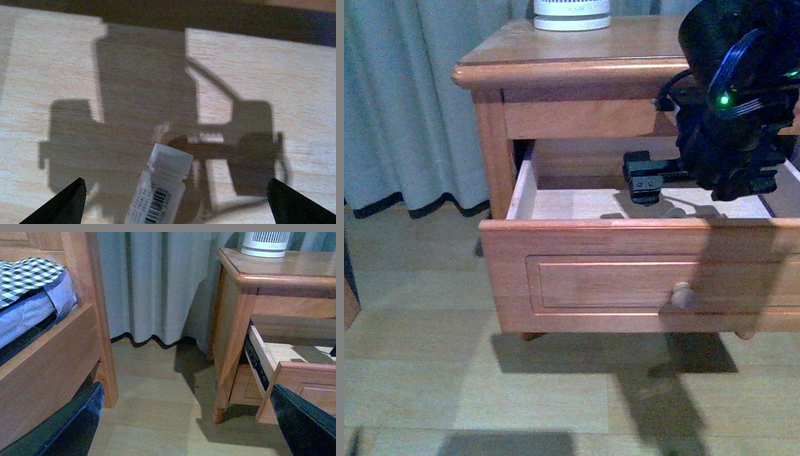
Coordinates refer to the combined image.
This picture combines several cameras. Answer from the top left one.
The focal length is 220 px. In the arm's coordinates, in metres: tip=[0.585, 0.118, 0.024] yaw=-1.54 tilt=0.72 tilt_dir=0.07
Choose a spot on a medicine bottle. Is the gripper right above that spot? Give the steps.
Medicine bottle: at (158, 196)
Going straight down, the gripper lands at: (171, 185)
Error right in the picture ≈ -0.007 m
Error up in the picture ≈ -0.005 m
Picture right, in the arm's axes = (cos(yaw), sin(yaw)) = (cos(-1.54), sin(-1.54)) = (0.031, -1.000)
Picture up, in the arm's axes = (-sin(yaw), cos(yaw)) = (1.000, 0.031)
Move = error right * picture right + error up * picture up = -0.007 * (0.031, -1.000) + (-0.005) * (1.000, 0.031) = (-0.005, 0.007) m
Goal = tip + move = (0.585, 0.118) + (-0.005, 0.007) = (0.580, 0.125) m
Length of the move = sqrt((-0.005)^2 + 0.007^2) = 0.009 m
Lined up (within 0.02 m)? 0.009 < 0.02, so yes
